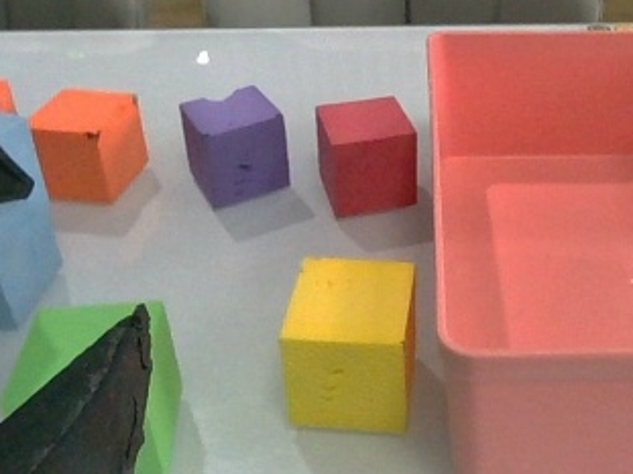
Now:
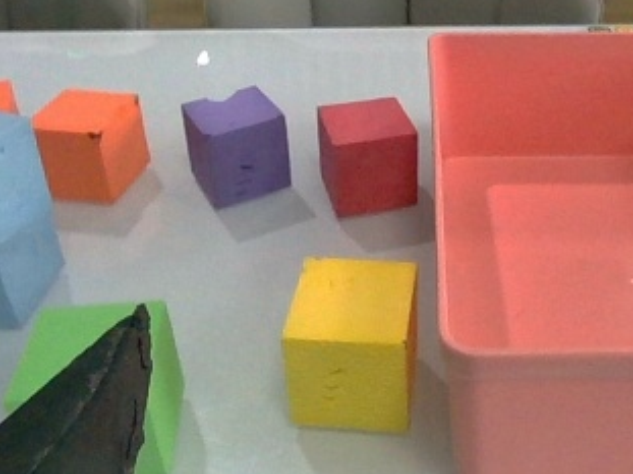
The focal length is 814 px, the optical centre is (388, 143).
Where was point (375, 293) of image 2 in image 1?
[374, 294]
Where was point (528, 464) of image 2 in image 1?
[527, 465]
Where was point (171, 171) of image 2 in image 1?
[170, 171]
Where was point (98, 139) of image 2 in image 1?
[96, 139]
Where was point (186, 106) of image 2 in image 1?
[184, 106]
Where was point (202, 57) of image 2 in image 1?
[201, 57]
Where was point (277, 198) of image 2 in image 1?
[276, 198]
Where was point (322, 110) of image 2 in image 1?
[321, 110]
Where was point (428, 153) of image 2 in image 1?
[427, 153]
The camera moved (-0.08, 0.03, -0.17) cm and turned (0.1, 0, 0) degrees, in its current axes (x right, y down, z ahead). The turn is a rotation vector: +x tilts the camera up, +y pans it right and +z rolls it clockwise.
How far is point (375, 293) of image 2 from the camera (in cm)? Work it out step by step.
Same point in image 1: (374, 294)
Lens distortion: small
Without the rotation = (374, 294) rotated by (-0.1, 0, 0) degrees = (374, 295)
Shift in y = 295 - 293 = 2 px, too small to triangulate
Depth ≈ 40.7 cm
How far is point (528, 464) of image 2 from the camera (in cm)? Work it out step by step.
Same point in image 1: (527, 465)
Lens distortion: small
Without the rotation = (527, 465) rotated by (-0.1, 0, 0) degrees = (527, 467)
Shift in y = 467 - 464 = 3 px, too small to triangulate
Depth ≈ 35.1 cm
